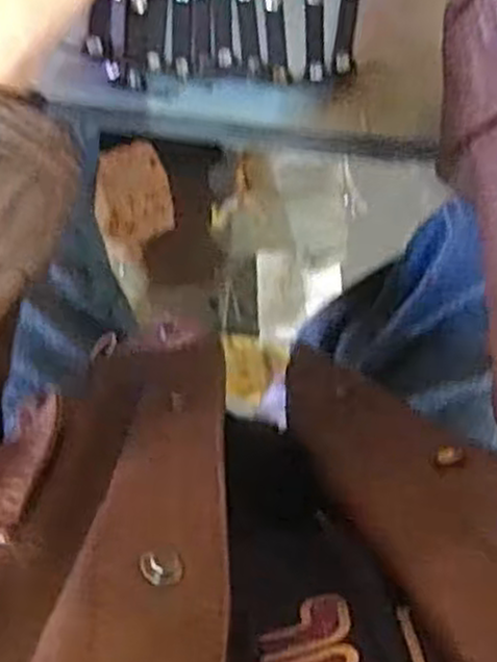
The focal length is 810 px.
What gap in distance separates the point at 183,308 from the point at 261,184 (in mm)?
260

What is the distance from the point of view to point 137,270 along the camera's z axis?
1146 millimetres

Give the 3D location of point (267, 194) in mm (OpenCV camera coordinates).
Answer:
(23, -176, 1040)

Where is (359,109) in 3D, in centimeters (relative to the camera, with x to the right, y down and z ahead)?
(5.1, -10.2, 37.5)

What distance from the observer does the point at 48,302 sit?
52.8cm

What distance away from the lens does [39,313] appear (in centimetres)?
52.5

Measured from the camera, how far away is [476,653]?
0.203m

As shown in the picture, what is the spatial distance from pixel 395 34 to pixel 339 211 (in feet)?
2.208

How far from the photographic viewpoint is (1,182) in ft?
0.841

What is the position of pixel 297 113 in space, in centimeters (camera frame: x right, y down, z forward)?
(2.2, -9.9, 36.9)

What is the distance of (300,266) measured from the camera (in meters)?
1.036

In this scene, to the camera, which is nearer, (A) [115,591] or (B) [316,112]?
(A) [115,591]

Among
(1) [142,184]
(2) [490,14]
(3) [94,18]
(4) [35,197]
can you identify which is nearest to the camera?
(4) [35,197]

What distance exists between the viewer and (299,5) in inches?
14.63

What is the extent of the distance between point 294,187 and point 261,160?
0.057 m

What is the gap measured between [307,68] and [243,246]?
2.262ft

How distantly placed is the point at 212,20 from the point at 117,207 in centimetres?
72.0

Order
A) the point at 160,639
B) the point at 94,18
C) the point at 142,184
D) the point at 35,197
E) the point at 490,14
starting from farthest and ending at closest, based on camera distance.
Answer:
1. the point at 142,184
2. the point at 94,18
3. the point at 490,14
4. the point at 35,197
5. the point at 160,639

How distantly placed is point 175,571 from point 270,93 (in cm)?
23.8

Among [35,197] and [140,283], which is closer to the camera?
[35,197]

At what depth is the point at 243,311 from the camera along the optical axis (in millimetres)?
1058

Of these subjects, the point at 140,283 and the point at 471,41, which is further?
the point at 140,283

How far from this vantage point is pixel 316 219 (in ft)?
3.413
